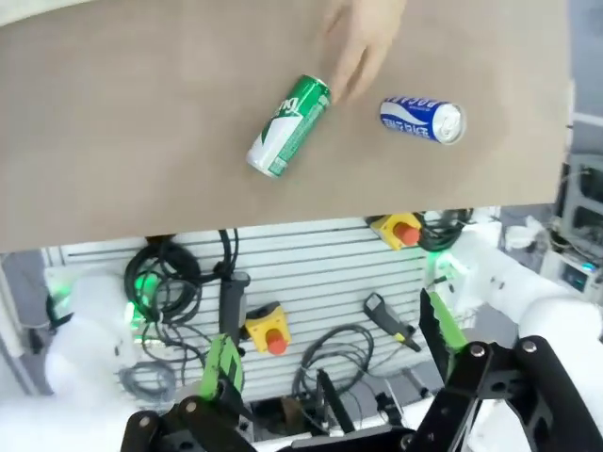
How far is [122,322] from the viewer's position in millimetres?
514

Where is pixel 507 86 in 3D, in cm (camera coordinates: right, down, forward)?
(37.1, -26.3, 50.4)

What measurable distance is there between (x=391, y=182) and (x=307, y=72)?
0.21 meters

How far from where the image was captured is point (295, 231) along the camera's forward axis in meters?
0.66

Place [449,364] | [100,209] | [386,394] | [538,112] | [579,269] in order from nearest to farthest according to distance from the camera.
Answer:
[449,364] < [100,209] < [538,112] < [386,394] < [579,269]

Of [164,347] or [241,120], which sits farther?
[164,347]

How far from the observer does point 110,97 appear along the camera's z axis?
364 mm

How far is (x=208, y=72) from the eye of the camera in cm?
38.8

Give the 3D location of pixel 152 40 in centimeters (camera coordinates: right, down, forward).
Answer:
(-18.7, -23.7, 35.1)

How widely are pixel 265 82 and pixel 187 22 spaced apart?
13.0cm

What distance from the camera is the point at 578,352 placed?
403 millimetres

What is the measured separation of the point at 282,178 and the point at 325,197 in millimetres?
72

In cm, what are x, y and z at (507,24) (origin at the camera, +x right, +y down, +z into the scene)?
(36.7, -37.0, 45.4)

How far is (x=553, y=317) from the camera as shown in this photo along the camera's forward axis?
1.485ft

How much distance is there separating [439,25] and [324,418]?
0.88m

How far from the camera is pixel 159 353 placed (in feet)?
2.13

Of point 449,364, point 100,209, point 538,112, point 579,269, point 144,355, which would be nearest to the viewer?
point 449,364

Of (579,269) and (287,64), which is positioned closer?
(287,64)

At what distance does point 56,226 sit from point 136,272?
177 millimetres

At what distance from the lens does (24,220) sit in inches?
15.10

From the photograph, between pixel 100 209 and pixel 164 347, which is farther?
pixel 164 347

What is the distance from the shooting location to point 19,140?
0.34 m

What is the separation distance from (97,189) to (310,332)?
55.0 centimetres
